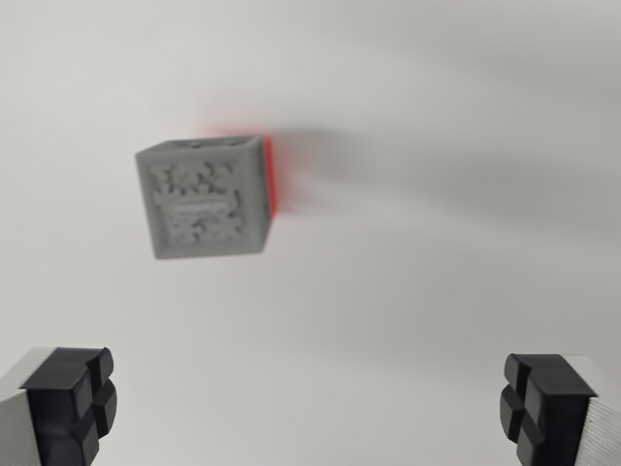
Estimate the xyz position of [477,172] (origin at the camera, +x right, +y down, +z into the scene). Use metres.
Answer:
(0.110, -0.043, 0.340)

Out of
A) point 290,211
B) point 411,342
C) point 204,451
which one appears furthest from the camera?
point 204,451

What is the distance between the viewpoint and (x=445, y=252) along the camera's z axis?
356 millimetres

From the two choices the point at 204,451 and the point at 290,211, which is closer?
the point at 290,211

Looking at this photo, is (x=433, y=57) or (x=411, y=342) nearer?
(x=433, y=57)

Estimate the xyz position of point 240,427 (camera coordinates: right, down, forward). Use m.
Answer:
(-0.063, 0.156, 0.398)

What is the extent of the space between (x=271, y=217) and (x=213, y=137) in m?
0.071

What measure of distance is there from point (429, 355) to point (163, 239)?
0.750ft

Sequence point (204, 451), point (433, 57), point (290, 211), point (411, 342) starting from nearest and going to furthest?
1. point (433, 57)
2. point (290, 211)
3. point (411, 342)
4. point (204, 451)

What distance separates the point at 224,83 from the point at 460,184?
174 mm

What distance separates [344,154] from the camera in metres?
0.338

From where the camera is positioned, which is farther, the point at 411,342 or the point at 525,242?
the point at 411,342

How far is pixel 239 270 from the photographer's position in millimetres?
362

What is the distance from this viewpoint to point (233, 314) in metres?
0.371

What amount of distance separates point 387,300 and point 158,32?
0.242 m

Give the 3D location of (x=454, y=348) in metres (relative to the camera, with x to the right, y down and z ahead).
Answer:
(0.104, 0.087, 0.377)

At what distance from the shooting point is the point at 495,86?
1.066 feet

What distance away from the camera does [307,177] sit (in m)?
0.342

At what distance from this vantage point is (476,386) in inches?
15.17

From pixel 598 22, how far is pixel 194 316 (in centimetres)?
34.0

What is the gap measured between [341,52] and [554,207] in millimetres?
182

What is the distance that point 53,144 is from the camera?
0.339 m

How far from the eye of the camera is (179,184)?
239 mm
